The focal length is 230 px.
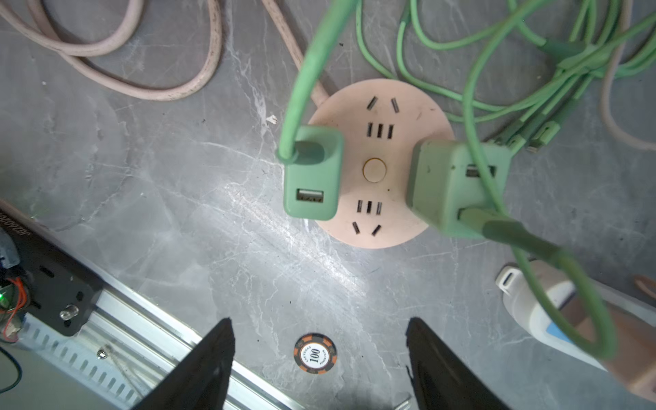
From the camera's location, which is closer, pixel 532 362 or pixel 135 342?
pixel 532 362

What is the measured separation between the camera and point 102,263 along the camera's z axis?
8.32 inches

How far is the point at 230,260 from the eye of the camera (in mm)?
200

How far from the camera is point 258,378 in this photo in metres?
0.229

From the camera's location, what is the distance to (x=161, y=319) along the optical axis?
0.729ft

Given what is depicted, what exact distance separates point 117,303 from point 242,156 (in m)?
0.189

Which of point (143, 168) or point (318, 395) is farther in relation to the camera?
point (318, 395)

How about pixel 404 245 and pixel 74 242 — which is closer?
pixel 404 245

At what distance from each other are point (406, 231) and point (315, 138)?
0.093m

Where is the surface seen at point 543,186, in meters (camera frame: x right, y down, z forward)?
(0.163, -0.009, 0.168)

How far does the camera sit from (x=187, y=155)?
182mm

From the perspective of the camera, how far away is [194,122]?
17.5 centimetres

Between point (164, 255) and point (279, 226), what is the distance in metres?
0.110

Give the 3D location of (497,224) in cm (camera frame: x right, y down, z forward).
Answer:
(6.3, 0.8, 8.2)

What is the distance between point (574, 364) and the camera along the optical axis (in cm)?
19.9

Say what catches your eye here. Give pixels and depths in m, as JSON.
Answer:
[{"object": "round power strip", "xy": [400, 156], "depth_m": 0.144}]

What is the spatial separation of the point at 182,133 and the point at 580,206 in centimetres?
30.3

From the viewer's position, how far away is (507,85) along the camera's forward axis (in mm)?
155
